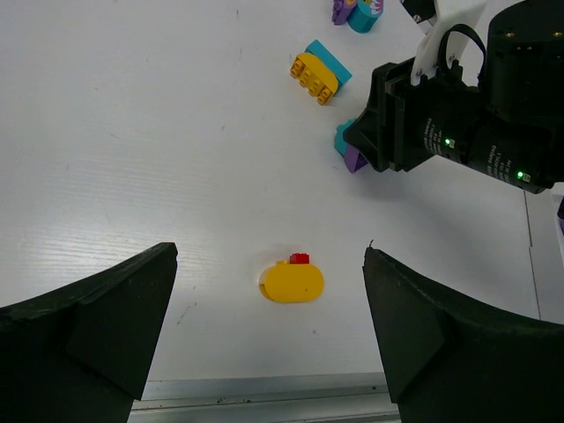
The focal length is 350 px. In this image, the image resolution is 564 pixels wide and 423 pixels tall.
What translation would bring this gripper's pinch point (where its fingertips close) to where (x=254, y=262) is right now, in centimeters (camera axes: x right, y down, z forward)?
(-2.4, 3.5, 22.9)

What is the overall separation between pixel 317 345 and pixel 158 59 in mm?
370

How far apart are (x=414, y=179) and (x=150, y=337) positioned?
0.41m

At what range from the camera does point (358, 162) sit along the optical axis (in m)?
0.41

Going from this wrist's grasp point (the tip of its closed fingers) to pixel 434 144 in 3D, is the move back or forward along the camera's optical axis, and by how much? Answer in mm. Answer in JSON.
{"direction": "forward", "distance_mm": 132}

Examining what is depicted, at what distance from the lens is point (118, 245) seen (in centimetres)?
34.6

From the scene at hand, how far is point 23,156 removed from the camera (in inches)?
13.34

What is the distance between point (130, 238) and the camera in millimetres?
350

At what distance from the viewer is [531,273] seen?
0.47m

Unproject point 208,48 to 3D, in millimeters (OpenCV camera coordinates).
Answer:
(-89, -201, 414)

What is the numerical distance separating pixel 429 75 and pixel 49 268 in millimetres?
383

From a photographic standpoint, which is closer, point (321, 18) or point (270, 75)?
point (270, 75)

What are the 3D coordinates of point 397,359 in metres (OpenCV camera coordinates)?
(0.035, 0.045, 0.106)

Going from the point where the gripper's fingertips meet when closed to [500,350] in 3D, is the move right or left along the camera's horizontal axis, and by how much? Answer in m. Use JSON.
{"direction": "right", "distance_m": 0.042}

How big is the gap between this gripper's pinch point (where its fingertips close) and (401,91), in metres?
0.20

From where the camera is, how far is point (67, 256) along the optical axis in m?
0.33

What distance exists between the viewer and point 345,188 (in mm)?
425

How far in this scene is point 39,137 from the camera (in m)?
0.35

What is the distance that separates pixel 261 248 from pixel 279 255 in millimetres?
22

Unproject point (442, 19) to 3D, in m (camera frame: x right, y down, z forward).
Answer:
(0.114, -0.138, 0.242)

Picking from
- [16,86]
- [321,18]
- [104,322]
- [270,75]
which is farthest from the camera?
[321,18]

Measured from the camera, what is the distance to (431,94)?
11.07 inches

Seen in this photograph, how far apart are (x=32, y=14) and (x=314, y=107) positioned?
32.6 centimetres

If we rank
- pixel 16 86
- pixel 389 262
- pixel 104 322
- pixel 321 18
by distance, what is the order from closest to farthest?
pixel 104 322 → pixel 389 262 → pixel 16 86 → pixel 321 18

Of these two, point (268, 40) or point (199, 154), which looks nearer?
point (199, 154)

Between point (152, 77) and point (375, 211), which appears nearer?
point (152, 77)

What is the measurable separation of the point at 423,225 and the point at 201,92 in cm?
31.9
